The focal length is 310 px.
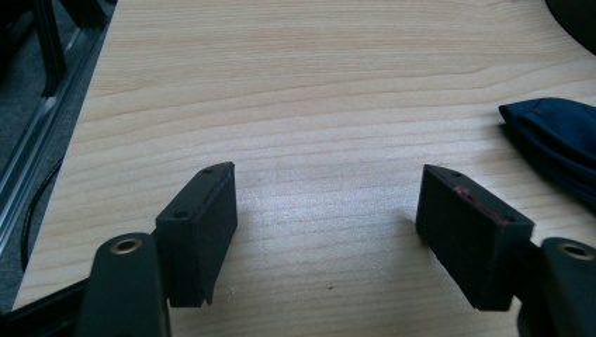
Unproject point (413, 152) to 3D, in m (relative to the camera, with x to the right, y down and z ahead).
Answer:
(0.046, -0.007, 0.121)

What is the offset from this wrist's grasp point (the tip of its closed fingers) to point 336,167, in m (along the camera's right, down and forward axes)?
(0.005, -0.008, 0.004)

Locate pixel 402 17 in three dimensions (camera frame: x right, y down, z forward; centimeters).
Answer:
(5.7, -8.2, 16.4)

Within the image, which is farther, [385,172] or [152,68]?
[152,68]

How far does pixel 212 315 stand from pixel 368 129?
8.9 centimetres

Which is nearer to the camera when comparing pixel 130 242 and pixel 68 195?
pixel 130 242

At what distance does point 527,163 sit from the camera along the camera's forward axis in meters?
0.119

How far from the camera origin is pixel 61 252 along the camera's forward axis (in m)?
0.100

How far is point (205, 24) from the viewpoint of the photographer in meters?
0.160

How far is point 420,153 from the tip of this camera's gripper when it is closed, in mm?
42

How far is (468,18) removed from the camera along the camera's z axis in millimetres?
164

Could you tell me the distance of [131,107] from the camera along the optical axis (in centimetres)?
13.1

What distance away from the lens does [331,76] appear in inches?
5.58

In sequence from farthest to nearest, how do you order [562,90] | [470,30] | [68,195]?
1. [470,30]
2. [562,90]
3. [68,195]

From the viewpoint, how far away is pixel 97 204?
10.9 cm

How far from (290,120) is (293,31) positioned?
58mm

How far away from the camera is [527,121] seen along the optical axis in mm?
114

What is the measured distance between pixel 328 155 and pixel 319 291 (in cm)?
5.1

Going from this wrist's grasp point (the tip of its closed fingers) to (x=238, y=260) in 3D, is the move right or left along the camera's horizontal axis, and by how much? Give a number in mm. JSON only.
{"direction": "left", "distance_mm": 29}

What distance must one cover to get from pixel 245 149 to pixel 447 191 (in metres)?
0.075

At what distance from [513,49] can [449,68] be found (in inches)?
1.53

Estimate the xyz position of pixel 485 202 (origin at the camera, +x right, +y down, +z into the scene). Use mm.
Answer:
(42, 8, 68)

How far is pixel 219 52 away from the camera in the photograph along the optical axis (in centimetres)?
14.9

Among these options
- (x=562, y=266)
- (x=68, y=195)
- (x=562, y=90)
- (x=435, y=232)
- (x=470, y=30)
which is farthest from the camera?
(x=470, y=30)

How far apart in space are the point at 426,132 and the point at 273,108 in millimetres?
65

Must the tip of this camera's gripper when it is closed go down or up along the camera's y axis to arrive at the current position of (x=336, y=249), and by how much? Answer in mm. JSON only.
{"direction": "down", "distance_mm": 19}

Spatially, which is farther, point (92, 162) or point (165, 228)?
point (92, 162)
